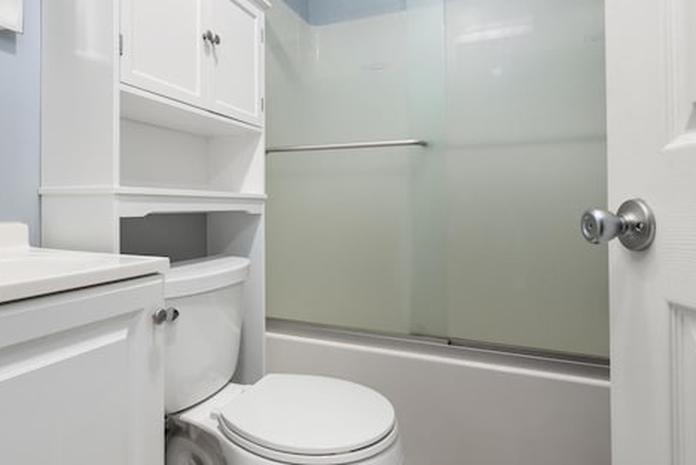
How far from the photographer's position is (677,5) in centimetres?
46

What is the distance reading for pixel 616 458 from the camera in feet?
1.93

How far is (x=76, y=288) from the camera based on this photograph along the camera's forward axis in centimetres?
61

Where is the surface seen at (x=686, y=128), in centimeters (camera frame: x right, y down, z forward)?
(34, -11, 46)

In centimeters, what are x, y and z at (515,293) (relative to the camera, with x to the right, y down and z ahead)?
(55, 20, 151)

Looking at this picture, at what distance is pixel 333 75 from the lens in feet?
5.51

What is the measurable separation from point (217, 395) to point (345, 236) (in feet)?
2.51

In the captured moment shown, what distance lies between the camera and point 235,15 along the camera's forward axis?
1279mm

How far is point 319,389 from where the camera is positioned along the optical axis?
1.13 meters

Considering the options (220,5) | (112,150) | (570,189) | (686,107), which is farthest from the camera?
(570,189)

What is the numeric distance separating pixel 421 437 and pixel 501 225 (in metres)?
0.75

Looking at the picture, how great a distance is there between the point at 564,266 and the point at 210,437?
1.18 m

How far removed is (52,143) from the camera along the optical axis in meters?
0.96

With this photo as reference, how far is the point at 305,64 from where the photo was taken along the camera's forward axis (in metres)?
1.71

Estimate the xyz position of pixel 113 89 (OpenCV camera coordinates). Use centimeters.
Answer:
(-52, -32, 89)

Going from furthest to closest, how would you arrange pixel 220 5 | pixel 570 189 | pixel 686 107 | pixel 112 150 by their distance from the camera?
pixel 570 189 > pixel 220 5 > pixel 112 150 > pixel 686 107

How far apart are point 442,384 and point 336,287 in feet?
1.67

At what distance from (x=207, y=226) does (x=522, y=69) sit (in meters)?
1.23

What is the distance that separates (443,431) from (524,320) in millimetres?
443

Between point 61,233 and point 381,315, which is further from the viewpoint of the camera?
point 381,315

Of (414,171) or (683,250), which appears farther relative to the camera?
(414,171)

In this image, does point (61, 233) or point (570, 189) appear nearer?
point (61, 233)

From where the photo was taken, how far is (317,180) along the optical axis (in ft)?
5.61
